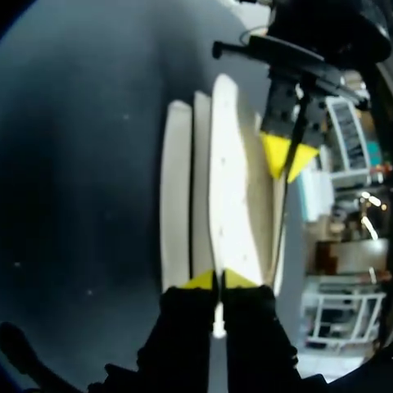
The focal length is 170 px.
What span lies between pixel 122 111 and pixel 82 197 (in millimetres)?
72

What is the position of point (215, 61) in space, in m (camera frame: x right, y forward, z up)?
(0.024, 0.227, 0.229)

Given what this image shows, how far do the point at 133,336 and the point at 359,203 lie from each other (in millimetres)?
4126

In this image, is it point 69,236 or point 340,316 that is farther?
point 340,316

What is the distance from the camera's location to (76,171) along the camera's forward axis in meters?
0.093

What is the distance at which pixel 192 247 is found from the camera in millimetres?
142

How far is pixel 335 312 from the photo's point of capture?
1986 mm

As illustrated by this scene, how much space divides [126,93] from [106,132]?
4.2cm

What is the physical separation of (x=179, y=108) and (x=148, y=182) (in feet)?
0.260

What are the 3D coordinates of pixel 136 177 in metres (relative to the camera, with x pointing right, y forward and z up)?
(-0.045, 0.125, 0.014)

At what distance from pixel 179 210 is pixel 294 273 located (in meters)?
0.379

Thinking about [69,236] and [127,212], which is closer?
[69,236]

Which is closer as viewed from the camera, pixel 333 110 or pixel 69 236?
pixel 69 236

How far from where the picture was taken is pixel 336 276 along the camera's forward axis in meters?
2.081

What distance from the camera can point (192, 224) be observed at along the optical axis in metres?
0.146

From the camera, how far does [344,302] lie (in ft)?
5.874

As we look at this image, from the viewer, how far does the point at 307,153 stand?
0.126m

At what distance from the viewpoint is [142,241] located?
0.121 meters

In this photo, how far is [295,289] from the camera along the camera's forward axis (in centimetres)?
36.1

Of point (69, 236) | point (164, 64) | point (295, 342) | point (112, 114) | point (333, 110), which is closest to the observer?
point (69, 236)

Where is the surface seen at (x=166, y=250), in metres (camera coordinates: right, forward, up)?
(-0.025, 0.134, -0.042)

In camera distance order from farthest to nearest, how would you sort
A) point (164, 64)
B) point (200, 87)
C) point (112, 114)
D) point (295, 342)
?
1. point (295, 342)
2. point (200, 87)
3. point (164, 64)
4. point (112, 114)

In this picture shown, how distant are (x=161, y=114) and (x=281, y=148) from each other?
4.35 inches
